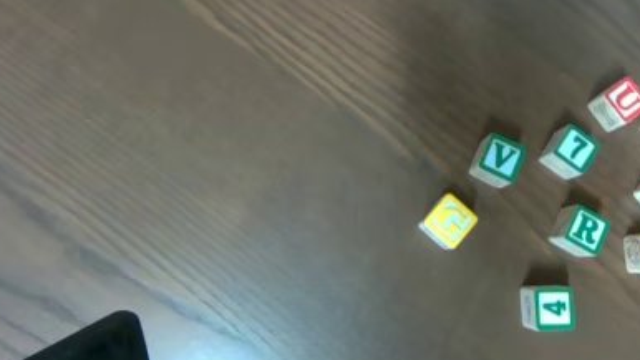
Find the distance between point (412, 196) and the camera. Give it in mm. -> roughly 420 millimetres
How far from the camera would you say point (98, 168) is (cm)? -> roughly 43.0 centimetres
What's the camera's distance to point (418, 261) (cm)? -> roughly 41.3 centimetres
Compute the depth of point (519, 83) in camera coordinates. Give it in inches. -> roughly 17.0 inches
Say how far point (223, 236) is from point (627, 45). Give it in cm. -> roughly 37.6 centimetres
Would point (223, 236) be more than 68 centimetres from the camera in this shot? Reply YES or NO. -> NO
